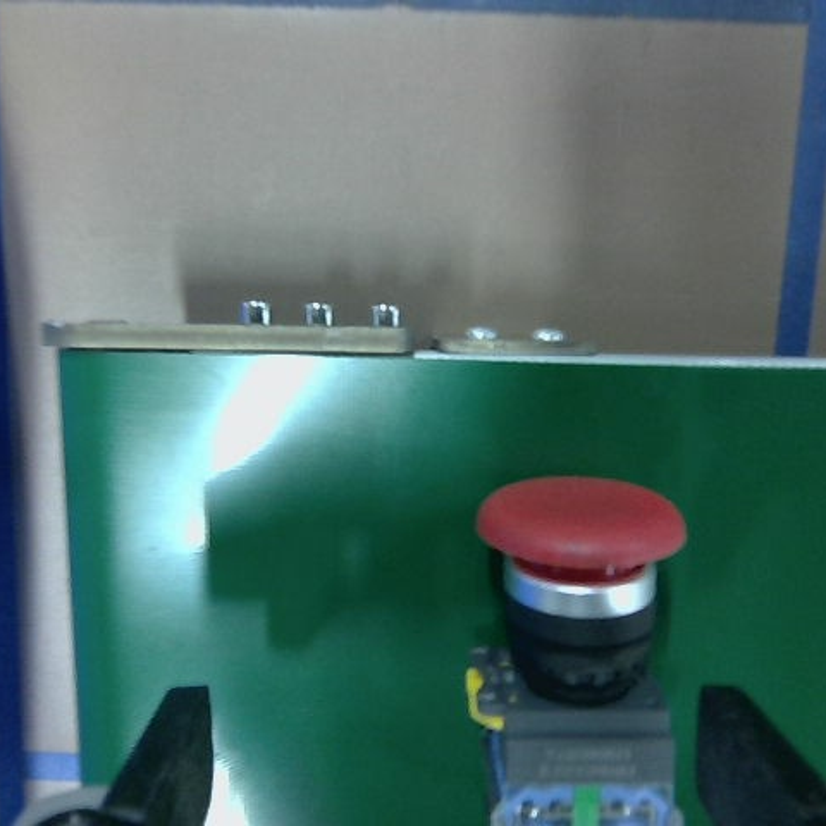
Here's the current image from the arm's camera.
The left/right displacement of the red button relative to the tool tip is 24 mm right.
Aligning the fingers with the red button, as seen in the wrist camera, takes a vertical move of 34 mm up.
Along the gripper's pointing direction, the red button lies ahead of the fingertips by 10 mm.
